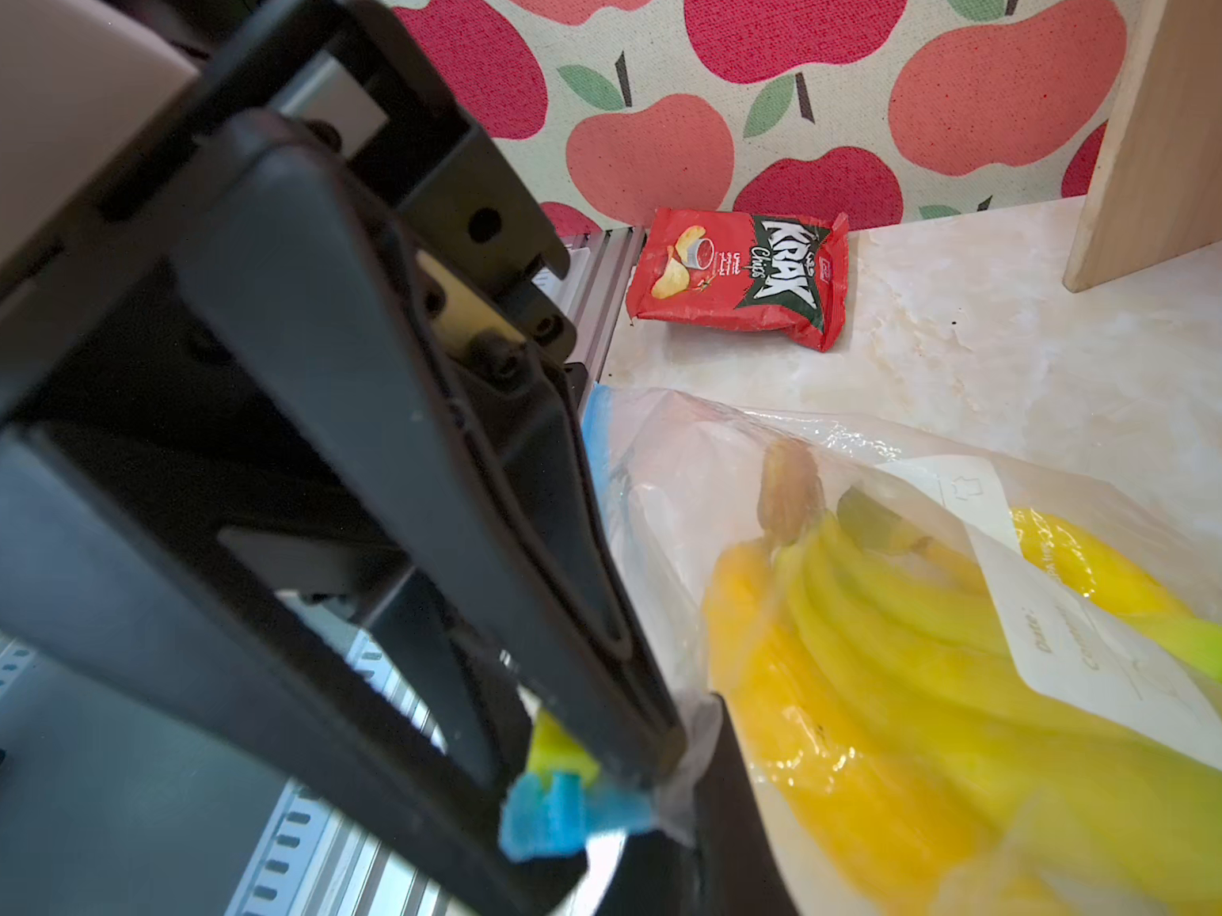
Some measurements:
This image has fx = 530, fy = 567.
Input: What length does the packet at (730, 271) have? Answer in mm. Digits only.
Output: 190
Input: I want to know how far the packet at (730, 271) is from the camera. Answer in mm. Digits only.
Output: 478
